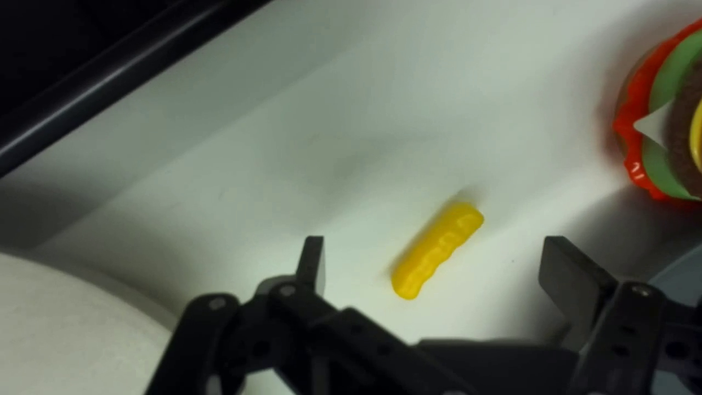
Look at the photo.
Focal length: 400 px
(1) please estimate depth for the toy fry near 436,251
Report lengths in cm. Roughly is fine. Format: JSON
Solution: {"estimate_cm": 19}
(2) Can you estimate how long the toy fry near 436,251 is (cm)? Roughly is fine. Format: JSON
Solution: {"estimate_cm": 5}
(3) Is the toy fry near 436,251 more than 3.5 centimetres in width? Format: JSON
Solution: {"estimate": false}
